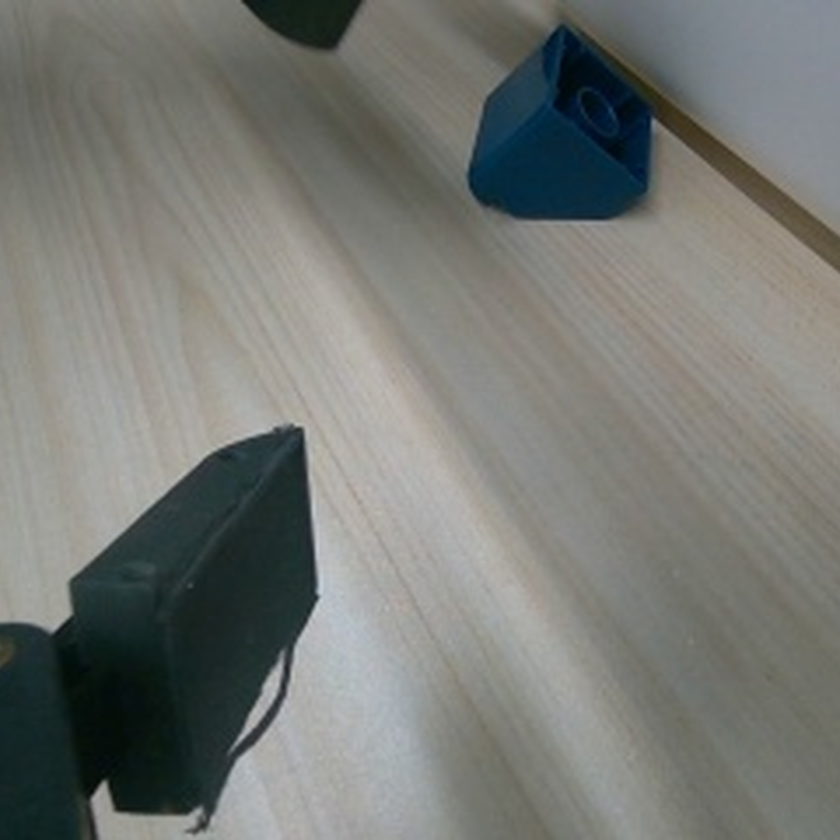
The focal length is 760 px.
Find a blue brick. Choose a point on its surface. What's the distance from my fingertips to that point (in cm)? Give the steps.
Where the fingertips would meet: pixel (587, 464), depth ≈ 11.2 cm
Blue brick: pixel (561, 148), depth ≈ 17.3 cm
Ahead = object depth - fingertip depth = 17.3 - 11.2 = 6.1 cm
Right of the fingertips ≈ -0.1 cm
Down from the fingertips ≈ -6.8 cm
Distance = sqrt(ahead^2 + right^2 + down^2) = sqrt(6.1^2 + (-0.1)^2 + (-6.8)^2) = 9.1 cm
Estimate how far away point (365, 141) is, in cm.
21.0
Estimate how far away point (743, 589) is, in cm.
13.2
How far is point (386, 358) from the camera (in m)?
0.17
